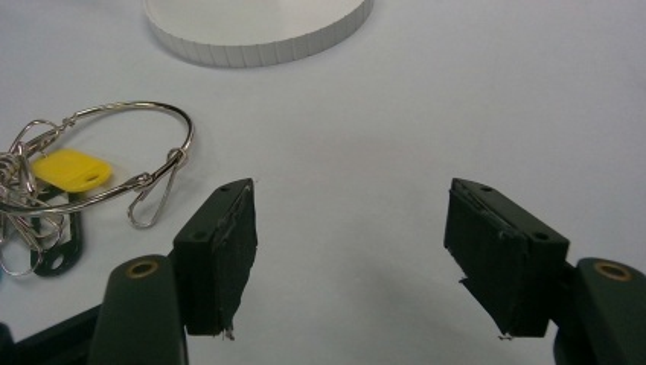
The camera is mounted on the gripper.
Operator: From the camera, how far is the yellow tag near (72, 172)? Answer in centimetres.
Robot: Close to 16 centimetres.
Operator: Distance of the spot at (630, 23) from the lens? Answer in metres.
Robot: About 0.22 metres.
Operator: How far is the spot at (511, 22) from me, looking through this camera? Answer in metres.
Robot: 0.22 metres or so.
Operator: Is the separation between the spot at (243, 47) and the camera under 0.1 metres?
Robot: nope
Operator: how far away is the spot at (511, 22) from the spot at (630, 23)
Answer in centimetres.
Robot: Looks like 7 centimetres.
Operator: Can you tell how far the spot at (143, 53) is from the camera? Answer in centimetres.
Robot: 22 centimetres from the camera.
